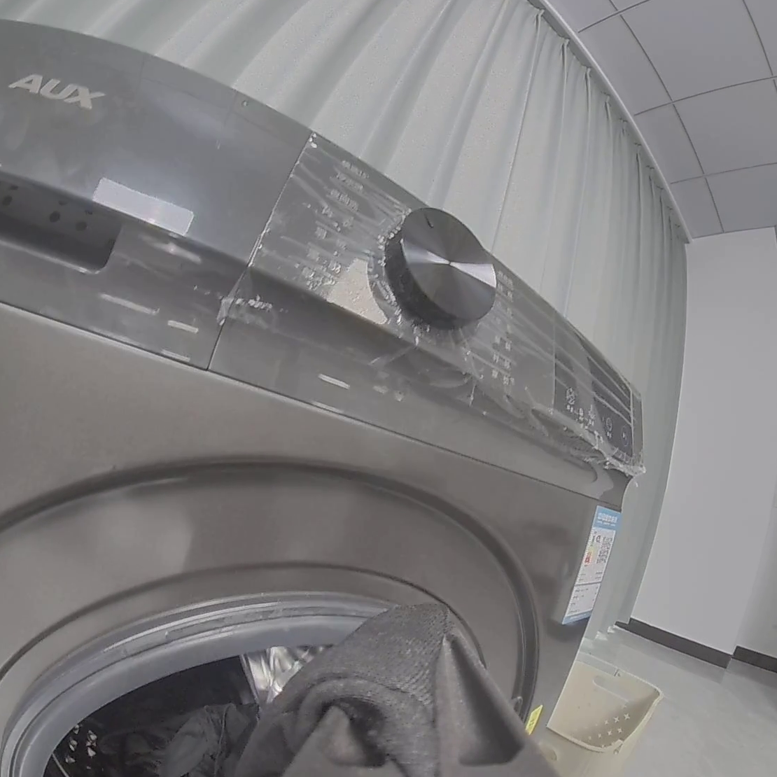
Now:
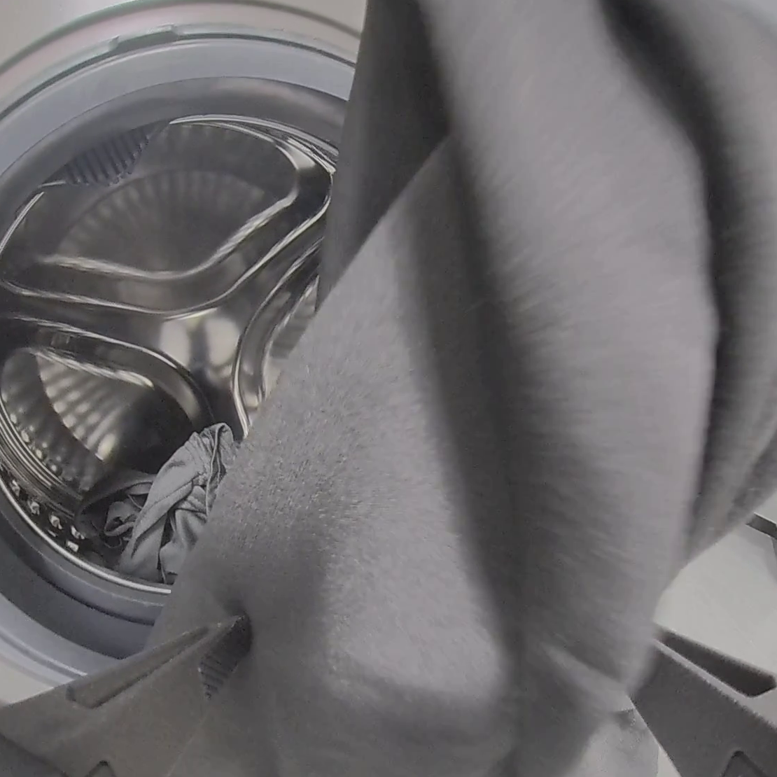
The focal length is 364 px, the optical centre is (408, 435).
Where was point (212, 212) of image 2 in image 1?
hidden
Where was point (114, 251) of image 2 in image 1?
hidden
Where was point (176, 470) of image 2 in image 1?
[189, 739]
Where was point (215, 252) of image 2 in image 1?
hidden
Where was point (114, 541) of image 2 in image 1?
[131, 768]
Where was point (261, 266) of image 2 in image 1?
hidden
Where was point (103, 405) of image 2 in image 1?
hidden
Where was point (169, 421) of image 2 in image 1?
hidden
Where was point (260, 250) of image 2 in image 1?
hidden
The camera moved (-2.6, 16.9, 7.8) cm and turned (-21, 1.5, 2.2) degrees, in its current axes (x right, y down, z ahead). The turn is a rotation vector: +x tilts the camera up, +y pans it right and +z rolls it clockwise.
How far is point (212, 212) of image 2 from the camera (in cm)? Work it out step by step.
In image 1: hidden, so can't triangulate
Estimated depth ≈ 31.9 cm
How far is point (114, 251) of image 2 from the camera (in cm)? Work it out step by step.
In image 1: hidden, so can't triangulate
Estimated depth ≈ 27.2 cm
